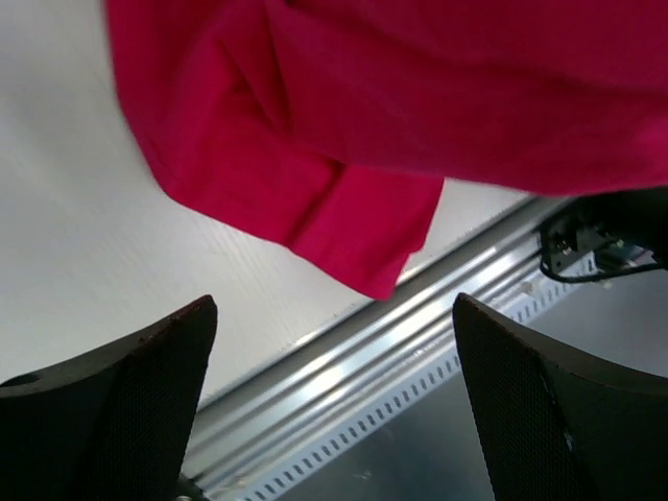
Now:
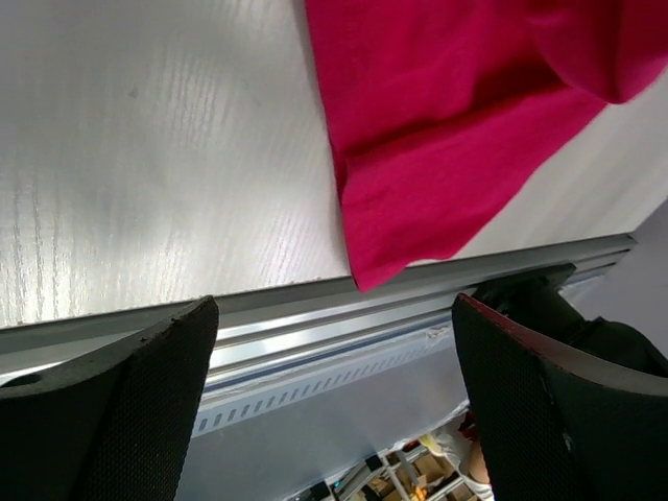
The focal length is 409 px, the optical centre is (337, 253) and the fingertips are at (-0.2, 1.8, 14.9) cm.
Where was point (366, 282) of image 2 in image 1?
[377, 290]
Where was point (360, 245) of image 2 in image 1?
[347, 275]
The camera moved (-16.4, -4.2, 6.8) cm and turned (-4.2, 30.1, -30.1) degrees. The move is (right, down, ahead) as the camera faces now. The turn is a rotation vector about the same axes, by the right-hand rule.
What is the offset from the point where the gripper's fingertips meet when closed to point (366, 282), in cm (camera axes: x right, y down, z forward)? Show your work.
Same point in image 1: (377, 290)
Lens distortion: small
Corrected for the turn = (377, 290) rotated by (4.2, -30.1, 30.1) degrees = (142, 219)
Shift in x = 142 - 366 = -224 px
Pixels from centre = 142 - 337 = -195 px
Depth = (focal length * move right - pixels from centre * move ahead) / shift = (409 * (-16.4) - (-195) * 6.8) / (-224) = (-6707.6 - (-1326)) / (-224) = -5381.6 / (-224) = 24.0 cm
Right of the camera = (x - centre x) * depth / focal length = (366 - 337) * 24.0 / 409 = 1.7 cm
Down from the camera = (y - centre y) * depth / focal length = (282 - 253) * 24.0 / 409 = 1.7 cm
Offset = (right, down, depth) - fingertips = (1.7, 1.7, 24.0) - (-0.2, 1.8, 14.9) = (1.9, -0.1, 9.1) cm
Between the fingers? no
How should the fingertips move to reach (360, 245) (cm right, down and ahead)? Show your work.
Same point in image 1: (347, 275)
Lens distortion: small
Corrected for the turn = (347, 275) rotated by (4.2, -30.1, 30.1) degrees = (118, 187)
Shift in x = 118 - 360 = -242 px
Pixels from centre = 118 - 337 = -219 px
Depth = (focal length * move right - pixels from centre * move ahead) / shift = (409 * (-16.4) - (-219) * 6.8) / (-242) = (-6707.6 - (-1489.2)) / (-242) = -5218.4 / (-242) = 21.6 cm
Right of the camera = (x - centre x) * depth / focal length = (360 - 337) * 21.6 / 409 = 1.2 cm
Down from the camera = (y - centre y) * depth / focal length = (245 - 253) * 21.6 / 409 = -0.4 cm
Offset = (right, down, depth) - fingertips = (1.2, -0.4, 21.6) - (-0.2, 1.8, 14.9) = (1.4, -2.2, 6.7) cm
Between the fingers? no
